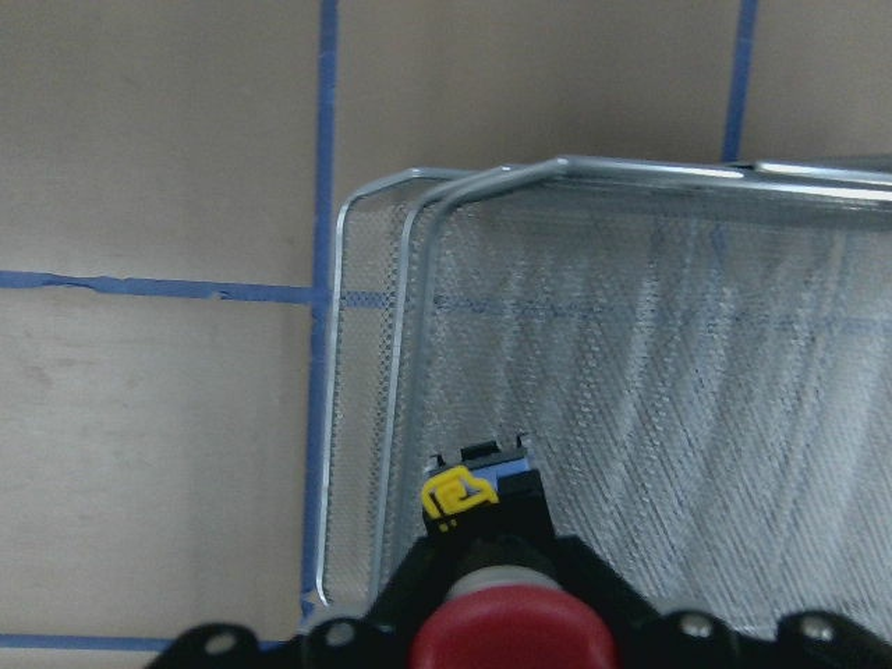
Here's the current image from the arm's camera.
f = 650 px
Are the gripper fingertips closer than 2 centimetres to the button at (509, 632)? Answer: no
